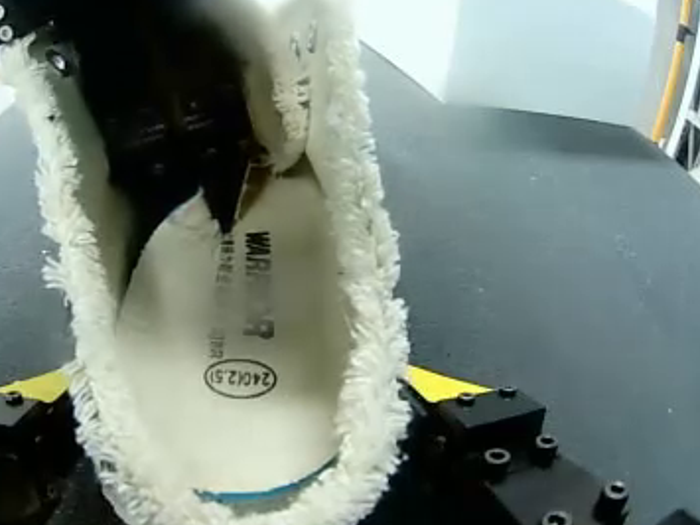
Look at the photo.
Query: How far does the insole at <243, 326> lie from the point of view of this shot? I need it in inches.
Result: About 4 inches from the camera.
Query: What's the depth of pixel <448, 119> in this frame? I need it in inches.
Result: Close to 12 inches.
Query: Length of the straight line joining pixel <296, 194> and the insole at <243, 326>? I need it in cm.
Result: ~5 centimetres
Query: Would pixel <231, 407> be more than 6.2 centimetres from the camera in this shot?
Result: yes
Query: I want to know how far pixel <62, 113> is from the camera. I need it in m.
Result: The camera is 0.08 metres from pixel <62, 113>.
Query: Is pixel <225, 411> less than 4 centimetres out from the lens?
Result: no
